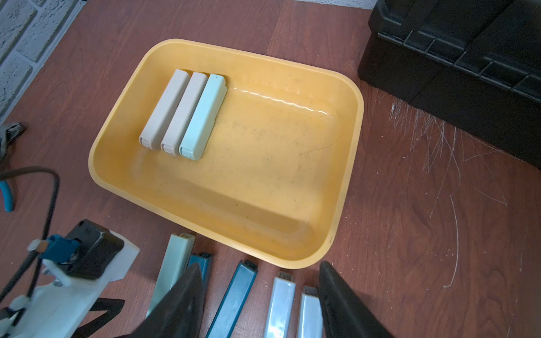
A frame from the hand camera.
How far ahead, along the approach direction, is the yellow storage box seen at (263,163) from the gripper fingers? 21.8 centimeters
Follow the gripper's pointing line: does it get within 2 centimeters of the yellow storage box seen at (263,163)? no
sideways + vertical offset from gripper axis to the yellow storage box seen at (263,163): left: 0.1 centimeters / down: 4.7 centimeters
